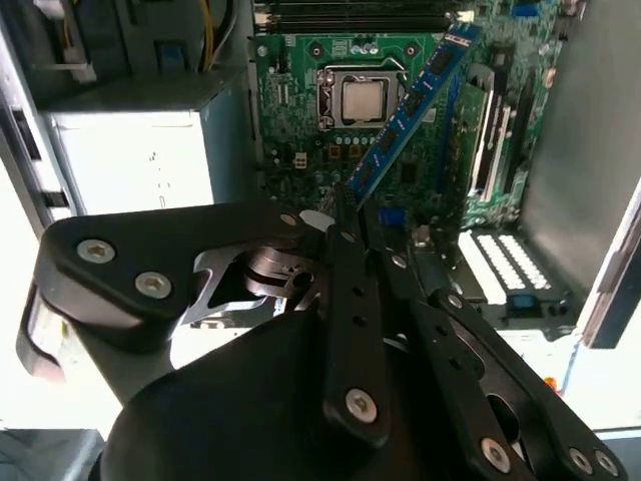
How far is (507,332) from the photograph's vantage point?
25.6 centimetres

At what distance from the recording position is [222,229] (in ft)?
0.32

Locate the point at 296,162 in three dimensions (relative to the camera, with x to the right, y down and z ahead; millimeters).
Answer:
(-20, -66, 355)

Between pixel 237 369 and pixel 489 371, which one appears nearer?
pixel 237 369

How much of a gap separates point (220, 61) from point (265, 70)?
0.04 meters

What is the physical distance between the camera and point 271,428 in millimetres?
63

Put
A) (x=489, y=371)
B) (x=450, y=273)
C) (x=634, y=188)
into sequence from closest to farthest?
(x=489, y=371) < (x=634, y=188) < (x=450, y=273)

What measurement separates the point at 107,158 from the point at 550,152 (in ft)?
1.09

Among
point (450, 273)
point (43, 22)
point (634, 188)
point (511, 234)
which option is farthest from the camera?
point (511, 234)

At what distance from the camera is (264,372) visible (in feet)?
0.24

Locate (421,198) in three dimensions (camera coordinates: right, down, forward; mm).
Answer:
(98, -37, 380)

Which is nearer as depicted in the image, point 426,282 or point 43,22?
point 43,22

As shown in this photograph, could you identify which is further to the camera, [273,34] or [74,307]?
[273,34]

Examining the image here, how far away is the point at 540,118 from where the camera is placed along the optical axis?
1.111ft

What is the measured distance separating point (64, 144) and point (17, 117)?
0.02m

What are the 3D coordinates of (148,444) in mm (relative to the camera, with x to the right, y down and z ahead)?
(-23, 28, 54)

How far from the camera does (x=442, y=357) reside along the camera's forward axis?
0.09m

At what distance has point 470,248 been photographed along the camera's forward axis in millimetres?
369

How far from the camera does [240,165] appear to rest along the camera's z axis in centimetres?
30.8

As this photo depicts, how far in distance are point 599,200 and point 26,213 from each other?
14.16 inches

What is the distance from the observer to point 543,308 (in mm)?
281

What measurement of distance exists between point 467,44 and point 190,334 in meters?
0.23

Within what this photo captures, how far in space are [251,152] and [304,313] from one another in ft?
0.95
